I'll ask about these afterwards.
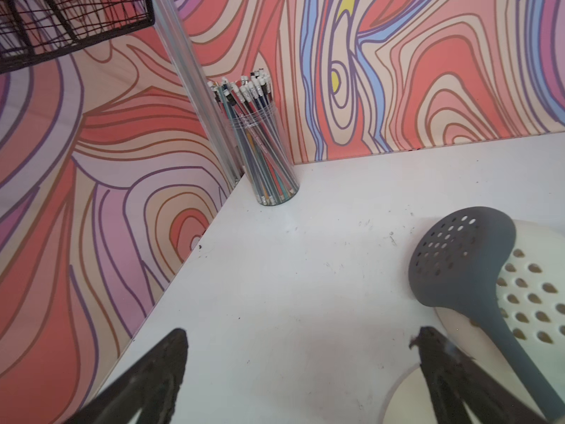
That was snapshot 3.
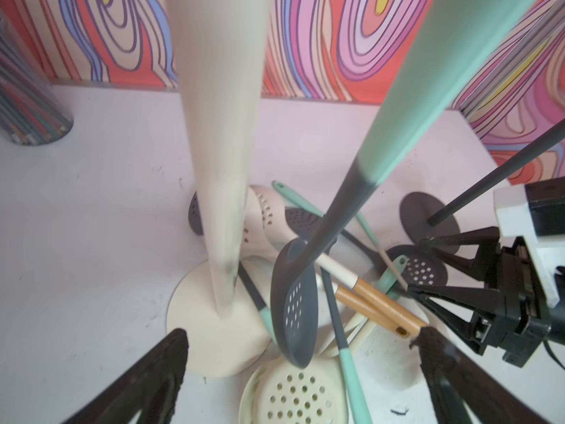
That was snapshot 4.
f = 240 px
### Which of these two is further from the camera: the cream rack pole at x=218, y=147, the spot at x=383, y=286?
the spot at x=383, y=286

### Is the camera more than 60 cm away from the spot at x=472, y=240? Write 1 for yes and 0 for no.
0

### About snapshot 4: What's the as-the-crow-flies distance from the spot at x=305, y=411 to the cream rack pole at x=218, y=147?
roughly 27.8 cm

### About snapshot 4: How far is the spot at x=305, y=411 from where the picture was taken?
roughly 24.4 cm

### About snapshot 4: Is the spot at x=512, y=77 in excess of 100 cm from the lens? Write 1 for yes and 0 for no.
0

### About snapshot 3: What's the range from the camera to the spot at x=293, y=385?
roughly 21.2 cm

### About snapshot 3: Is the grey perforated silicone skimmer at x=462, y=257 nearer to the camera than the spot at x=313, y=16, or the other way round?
the grey perforated silicone skimmer at x=462, y=257

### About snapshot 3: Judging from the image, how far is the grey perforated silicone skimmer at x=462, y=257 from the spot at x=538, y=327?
roughly 5.9 cm

